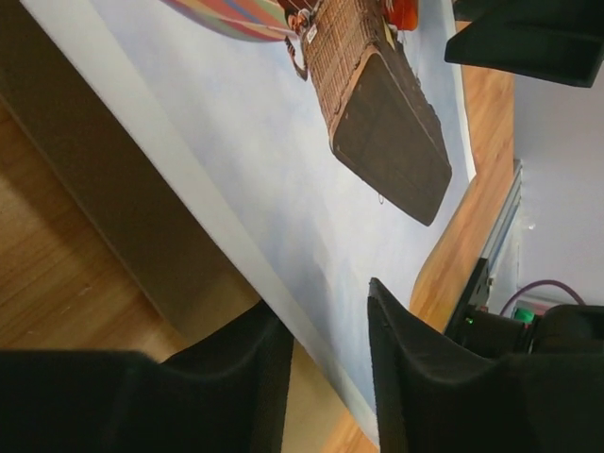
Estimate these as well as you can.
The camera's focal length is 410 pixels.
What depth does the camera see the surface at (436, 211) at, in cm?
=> 32.5 cm
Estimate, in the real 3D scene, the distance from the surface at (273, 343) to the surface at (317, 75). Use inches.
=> 5.0 in
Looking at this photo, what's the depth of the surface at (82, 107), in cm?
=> 11.4 cm
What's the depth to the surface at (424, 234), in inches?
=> 12.3 in
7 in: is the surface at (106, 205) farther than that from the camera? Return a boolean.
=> false
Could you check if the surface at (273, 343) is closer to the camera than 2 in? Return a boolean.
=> false
